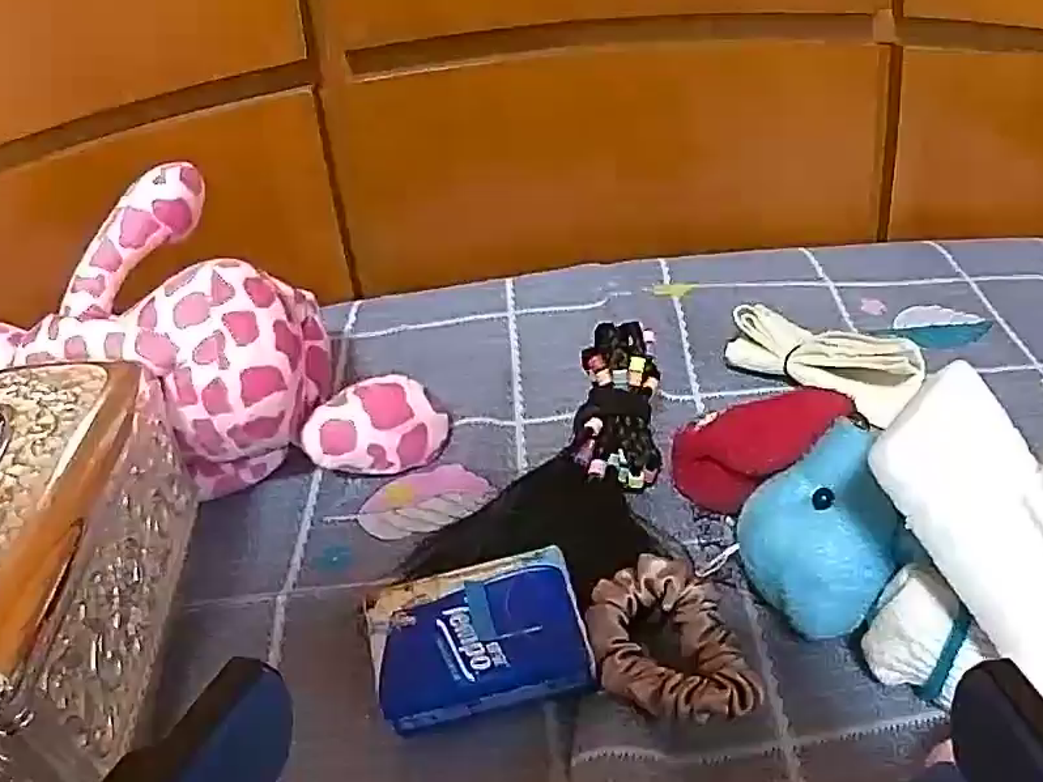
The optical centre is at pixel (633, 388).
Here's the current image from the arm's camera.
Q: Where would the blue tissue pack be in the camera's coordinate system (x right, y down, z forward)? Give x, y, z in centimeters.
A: (-4.3, 7.4, 27.5)
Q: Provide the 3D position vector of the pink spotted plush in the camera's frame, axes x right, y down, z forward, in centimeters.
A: (-15.8, -3.0, 31.3)
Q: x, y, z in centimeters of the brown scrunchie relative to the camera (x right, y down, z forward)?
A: (3.2, 8.8, 25.8)
